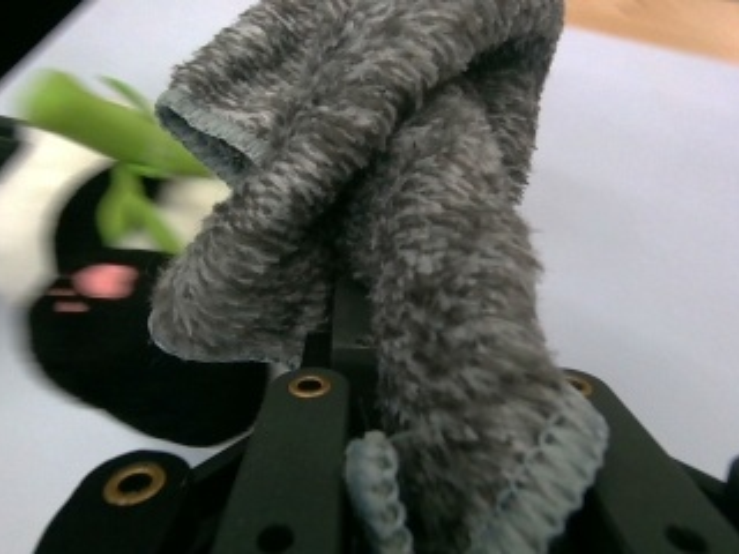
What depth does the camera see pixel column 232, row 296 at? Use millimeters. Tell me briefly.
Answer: It's about 99 mm away.
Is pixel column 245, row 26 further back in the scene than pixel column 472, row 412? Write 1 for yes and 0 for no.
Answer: 1
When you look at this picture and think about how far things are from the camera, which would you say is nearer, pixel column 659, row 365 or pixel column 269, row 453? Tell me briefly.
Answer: Pixel column 269, row 453.
